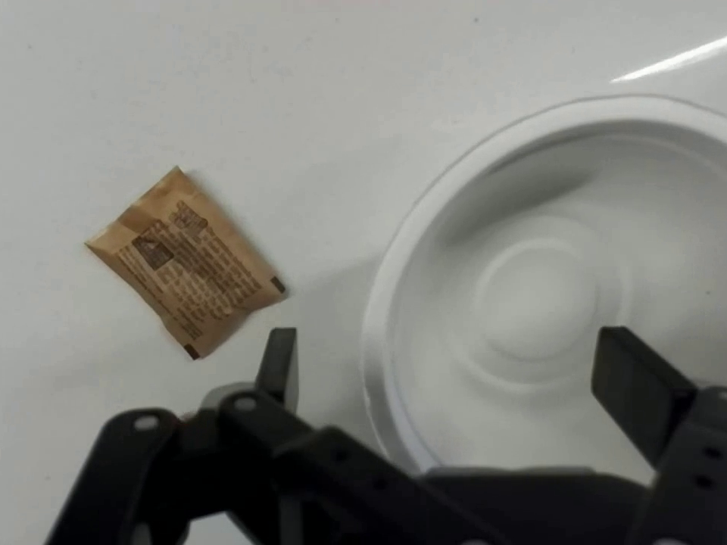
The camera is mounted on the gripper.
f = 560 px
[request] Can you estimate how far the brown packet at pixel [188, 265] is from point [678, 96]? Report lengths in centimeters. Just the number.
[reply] 19.8
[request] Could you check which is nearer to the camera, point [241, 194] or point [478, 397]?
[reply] point [241, 194]
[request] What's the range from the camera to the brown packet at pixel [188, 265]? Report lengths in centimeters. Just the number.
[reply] 20.8
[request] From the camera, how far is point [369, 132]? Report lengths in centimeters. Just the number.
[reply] 20.8
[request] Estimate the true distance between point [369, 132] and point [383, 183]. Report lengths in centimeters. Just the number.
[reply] 2.0
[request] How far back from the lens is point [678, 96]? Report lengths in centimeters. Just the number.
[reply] 21.7
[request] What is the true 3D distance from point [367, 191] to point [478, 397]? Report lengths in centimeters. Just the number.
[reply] 10.2
